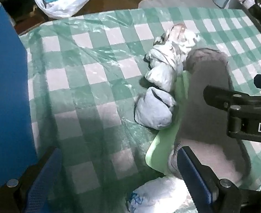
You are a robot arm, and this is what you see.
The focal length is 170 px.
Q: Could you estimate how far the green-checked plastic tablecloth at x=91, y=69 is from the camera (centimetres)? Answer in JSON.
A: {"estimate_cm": 25.0}
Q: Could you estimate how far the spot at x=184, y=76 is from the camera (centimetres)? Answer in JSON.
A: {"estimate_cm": 24.7}
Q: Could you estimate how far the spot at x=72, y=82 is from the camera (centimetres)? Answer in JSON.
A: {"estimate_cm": 23.1}
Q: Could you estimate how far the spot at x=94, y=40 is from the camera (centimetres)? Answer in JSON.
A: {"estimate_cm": 27.0}
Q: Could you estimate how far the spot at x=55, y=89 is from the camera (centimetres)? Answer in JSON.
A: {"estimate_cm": 21.8}
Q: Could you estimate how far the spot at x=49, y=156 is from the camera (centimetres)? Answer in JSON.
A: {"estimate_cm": 9.0}
